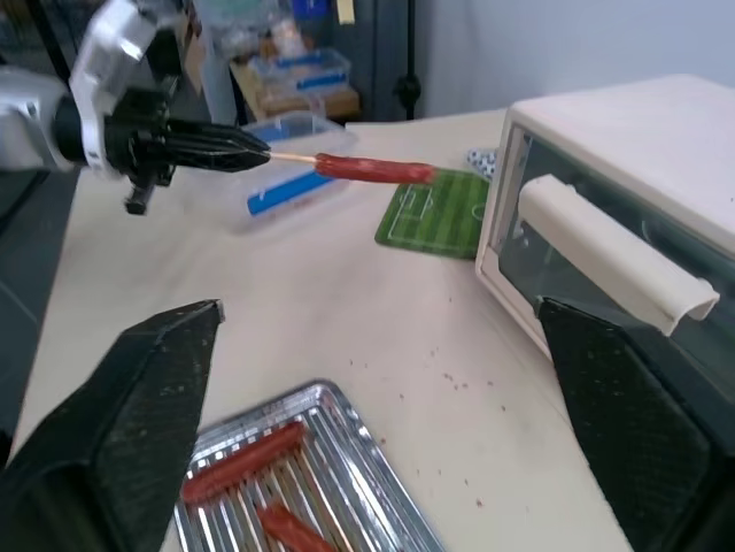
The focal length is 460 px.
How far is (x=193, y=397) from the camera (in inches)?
3.33

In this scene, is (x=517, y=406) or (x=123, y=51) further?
(x=517, y=406)

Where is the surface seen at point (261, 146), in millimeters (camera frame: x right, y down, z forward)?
(-71, -91, 327)

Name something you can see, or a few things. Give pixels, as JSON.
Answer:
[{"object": "clear tub", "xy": [288, 185]}]

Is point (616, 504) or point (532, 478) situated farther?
point (532, 478)

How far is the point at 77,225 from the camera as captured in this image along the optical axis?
0.538m

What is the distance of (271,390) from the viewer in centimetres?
35.8

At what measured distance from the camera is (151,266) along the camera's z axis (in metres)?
0.481

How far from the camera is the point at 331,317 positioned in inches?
16.79

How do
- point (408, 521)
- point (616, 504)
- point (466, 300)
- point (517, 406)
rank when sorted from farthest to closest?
1. point (466, 300)
2. point (517, 406)
3. point (408, 521)
4. point (616, 504)

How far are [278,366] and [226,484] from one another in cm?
10.5

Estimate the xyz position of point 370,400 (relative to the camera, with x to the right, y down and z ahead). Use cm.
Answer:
(0.8, 9.9, 35.5)

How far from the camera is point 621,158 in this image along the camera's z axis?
0.853ft

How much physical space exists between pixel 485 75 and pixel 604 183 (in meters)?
0.817

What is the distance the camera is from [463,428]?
0.337 m

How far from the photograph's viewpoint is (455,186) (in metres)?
0.613

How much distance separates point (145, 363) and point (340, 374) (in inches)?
12.36

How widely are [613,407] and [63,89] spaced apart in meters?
0.385
